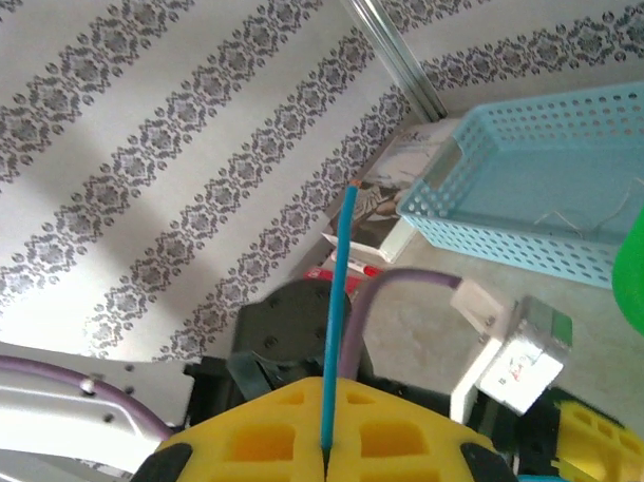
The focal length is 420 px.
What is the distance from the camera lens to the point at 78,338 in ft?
2.14

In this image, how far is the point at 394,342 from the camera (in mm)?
526

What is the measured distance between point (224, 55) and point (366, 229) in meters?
0.36

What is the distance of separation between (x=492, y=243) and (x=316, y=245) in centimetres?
41.0

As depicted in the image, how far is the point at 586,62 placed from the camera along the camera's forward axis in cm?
56.8

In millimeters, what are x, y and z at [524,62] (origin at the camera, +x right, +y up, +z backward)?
(311, 274, -635)

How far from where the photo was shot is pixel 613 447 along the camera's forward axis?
206 mm

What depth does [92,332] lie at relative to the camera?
2.167 feet

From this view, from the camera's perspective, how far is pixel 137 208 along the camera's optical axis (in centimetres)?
65.5

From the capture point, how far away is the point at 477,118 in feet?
1.96

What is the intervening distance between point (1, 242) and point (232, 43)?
1.492 ft

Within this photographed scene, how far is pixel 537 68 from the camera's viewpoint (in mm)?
627

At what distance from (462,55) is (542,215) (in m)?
0.35

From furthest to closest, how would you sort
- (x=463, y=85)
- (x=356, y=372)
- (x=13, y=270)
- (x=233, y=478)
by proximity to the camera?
(x=463, y=85), (x=13, y=270), (x=356, y=372), (x=233, y=478)

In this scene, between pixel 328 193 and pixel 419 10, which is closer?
pixel 419 10

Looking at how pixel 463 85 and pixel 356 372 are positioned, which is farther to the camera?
pixel 463 85

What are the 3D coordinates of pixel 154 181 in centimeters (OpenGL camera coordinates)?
(-26.6, 9.4, -65.8)

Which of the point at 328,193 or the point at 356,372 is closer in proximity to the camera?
the point at 356,372

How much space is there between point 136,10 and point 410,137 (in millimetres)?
484

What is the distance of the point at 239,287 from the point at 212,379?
0.49 metres

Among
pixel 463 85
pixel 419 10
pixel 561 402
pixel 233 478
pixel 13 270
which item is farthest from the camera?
pixel 463 85

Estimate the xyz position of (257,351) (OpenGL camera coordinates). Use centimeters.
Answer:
(-3.1, -5.4, -20.1)

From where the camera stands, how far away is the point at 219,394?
0.27 m
